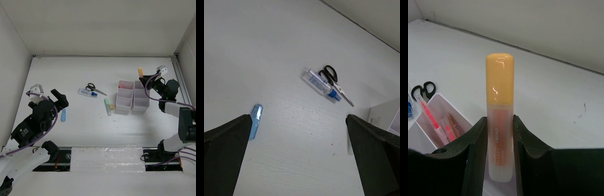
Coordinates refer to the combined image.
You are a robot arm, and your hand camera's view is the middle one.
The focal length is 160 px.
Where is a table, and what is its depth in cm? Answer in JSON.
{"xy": [298, 119], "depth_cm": 42.4}
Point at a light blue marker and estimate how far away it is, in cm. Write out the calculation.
Pixel: (256, 115)
Opposite edges: (249, 140), (258, 103)
Size in pixels = √((258 − 249)² + (140 − 103)²) = 38 px
Real size ≈ 8.6 cm
Depth = focal length × real size ÷ size in pixels = 160 × 8.6 ÷ 38 = 36.2 cm
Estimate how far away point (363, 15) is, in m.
0.626
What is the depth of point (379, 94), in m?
0.585
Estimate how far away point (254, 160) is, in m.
0.355
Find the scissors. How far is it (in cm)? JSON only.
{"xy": [334, 79], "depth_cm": 50.5}
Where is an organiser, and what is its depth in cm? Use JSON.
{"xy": [377, 116], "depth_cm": 49.2}
